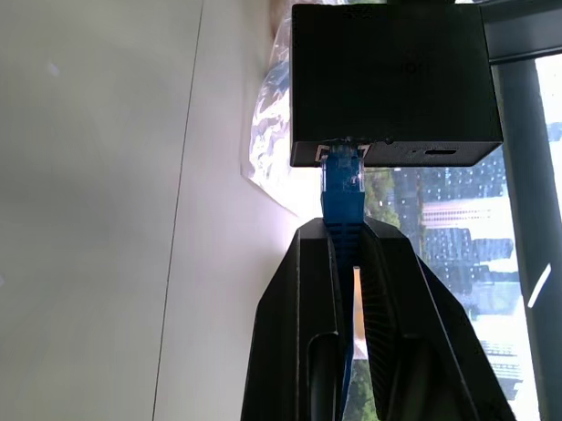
Which one is closer to the lens, point (180,79) or point (338,234), in this image?
1: point (338,234) 2: point (180,79)
Answer: 1
Range to point (279,159)?
1: 80.6 cm 2: 41.2 cm
Answer: 2
Point (399,125) and point (255,107): which one is nearer to the camera?
1: point (255,107) 2: point (399,125)
Answer: 2
How far does the camera sit from point (421,264)?
1: 7.9 cm 2: 16.4 cm
Answer: 1
Estimate the distance between the camera and point (296,241).
1: 4.1 cm 2: 8.8 cm 3: 18.7 cm 4: 39.8 cm
Answer: 2
Can you estimate how far point (180,79) is from point (296,241)?
1: 7.2 cm 2: 23.6 cm 3: 42.8 cm 4: 13.1 cm
Answer: 2
